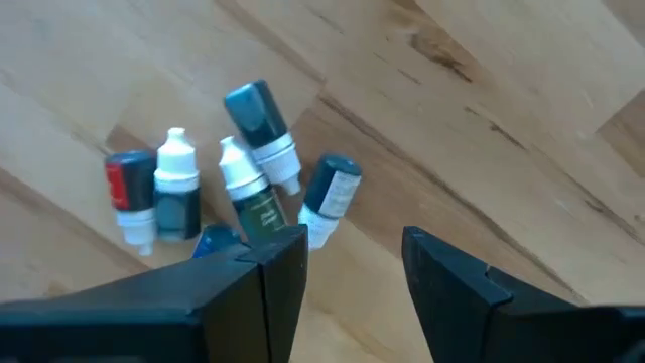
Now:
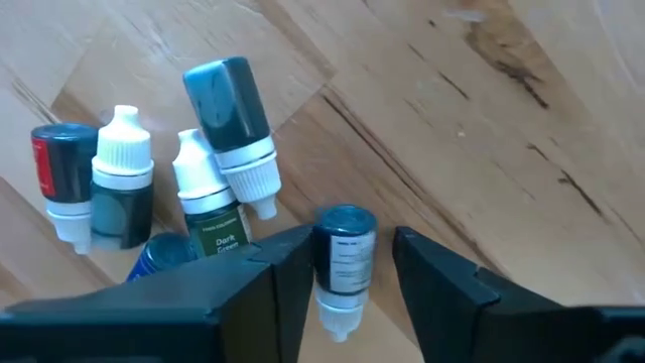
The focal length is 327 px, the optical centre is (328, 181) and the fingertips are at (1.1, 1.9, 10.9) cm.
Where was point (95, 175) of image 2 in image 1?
[157, 185]
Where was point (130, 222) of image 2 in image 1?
[188, 217]
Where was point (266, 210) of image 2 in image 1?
[293, 187]
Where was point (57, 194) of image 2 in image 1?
[129, 204]
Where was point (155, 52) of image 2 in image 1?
[191, 87]
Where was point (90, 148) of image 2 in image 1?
[148, 166]
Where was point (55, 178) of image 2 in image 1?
[127, 192]
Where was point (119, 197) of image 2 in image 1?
[179, 197]
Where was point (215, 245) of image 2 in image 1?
[260, 219]
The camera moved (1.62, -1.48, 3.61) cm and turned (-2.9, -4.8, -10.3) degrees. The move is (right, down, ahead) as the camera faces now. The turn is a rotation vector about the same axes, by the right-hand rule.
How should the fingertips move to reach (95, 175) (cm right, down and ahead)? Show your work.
In image 1: (157, 185)
Lens distortion: small
Without the rotation = (157, 185) rotated by (2.9, 4.8, 10.3) degrees = (193, 142)
Parallax in x = 193 - 95 = 98 px
Pixels from centre = 193 - 328 = -135 px
Depth = (focal length * move right - pixels from centre * move ahead) / parallax = (327 * 1.62 - (-135) * 3.61) / 98 = (529.74 - (-487.35)) / 98 = 1017.09 / 98 = 10.4 cm
Right of the camera = (x - centre x) * depth / focal length = (95 - 328) * 10.4 / 327 = -7.4 cm
Down from the camera = (y - centre y) * depth / focal length = (175 - 181) * 10.4 / 327 = -0.2 cm
From the fingertips = (right, down, depth) - fingertips = (-7.4, -0.2, 10.4) - (1.1, 1.9, 10.9) = (-8.5, -2.1, -0.5) cm
Would the fingertips close on that exact spot? no
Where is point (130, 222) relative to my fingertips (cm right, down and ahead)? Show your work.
In image 1: (188, 217)
Lens distortion: small
Without the rotation = (188, 217) rotated by (2.9, 4.8, 10.3) degrees = (217, 177)
Parallax in x = 217 - 130 = 87 px
Pixels from centre = 217 - 328 = -111 px
Depth = (focal length * move right - pixels from centre * move ahead) / parallax = (327 * 1.62 - (-111) * 3.61) / 87 = (529.74 - (-400.71)) / 87 = 930.45 / 87 = 10.7 cm
Right of the camera = (x - centre x) * depth / focal length = (130 - 328) * 10.7 / 327 = -6.5 cm
Down from the camera = (y - centre y) * depth / focal length = (222 - 181) * 10.7 / 327 = 1.3 cm
From the fingertips = (right, down, depth) - fingertips = (-6.5, 1.3, 10.7) - (1.1, 1.9, 10.9) = (-7.6, -0.6, -0.2) cm
Would the fingertips close on that exact spot? no
